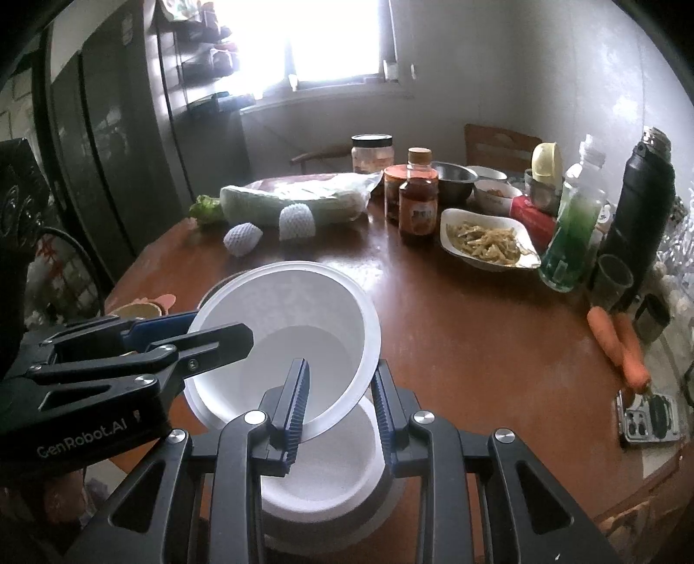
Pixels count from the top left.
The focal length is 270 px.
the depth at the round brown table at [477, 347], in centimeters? Close to 26.4 centimeters.
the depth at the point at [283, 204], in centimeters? Close to 43.7 centimeters.
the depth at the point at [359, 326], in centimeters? Close to 13.9 centimeters.
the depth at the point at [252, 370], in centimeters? Close to 16.0 centimeters.
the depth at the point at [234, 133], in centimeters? Close to 112.6 centimeters.
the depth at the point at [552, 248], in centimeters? Close to 29.3 centimeters.
